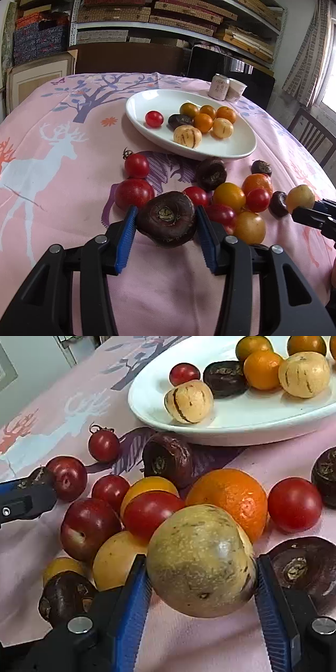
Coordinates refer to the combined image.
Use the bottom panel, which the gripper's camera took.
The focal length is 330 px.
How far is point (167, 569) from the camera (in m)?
0.101
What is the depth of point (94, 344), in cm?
156.1
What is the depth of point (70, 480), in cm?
25.4
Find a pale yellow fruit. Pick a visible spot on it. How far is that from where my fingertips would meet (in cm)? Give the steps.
Where the fingertips would meet: at (206, 571), depth ≈ 12.9 cm
Pale yellow fruit: at (200, 561), depth ≈ 9.7 cm
Ahead = object depth − fingertip depth = 9.7 − 12.9 = -3.2 cm
Right of the fingertips ≈ -0.2 cm
Down from the fingertips ≈ -1.2 cm
Total distance = √(ahead² + right² + down²) = √((-3.2)² + (-0.2)² + (-1.2)²) = 3.4 cm
